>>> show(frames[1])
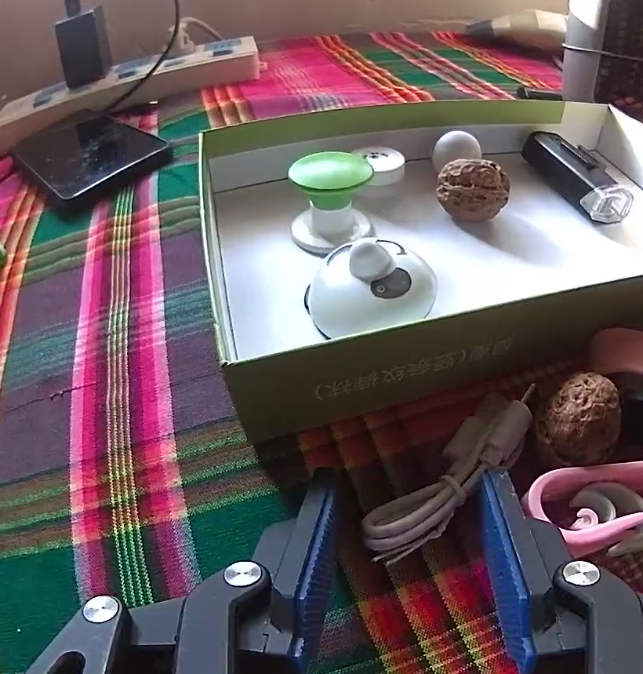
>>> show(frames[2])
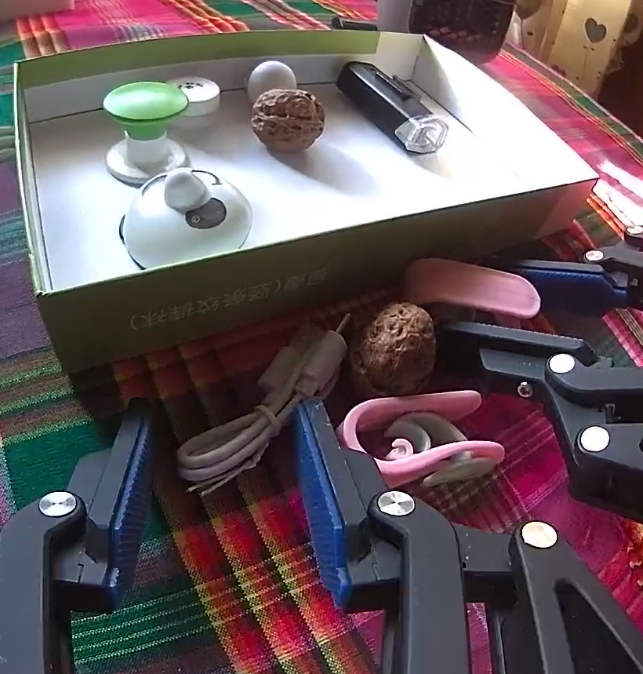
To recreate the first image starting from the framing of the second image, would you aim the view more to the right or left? left
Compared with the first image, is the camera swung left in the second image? no
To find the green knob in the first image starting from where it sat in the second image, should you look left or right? right
